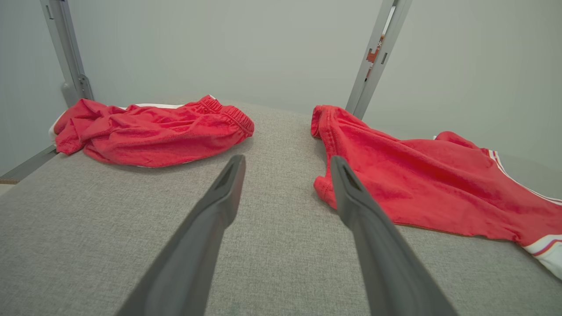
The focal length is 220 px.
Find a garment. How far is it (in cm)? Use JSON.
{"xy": [147, 136], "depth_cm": 24.1}
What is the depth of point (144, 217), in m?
0.203
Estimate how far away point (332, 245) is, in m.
0.210
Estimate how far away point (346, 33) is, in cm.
65.0
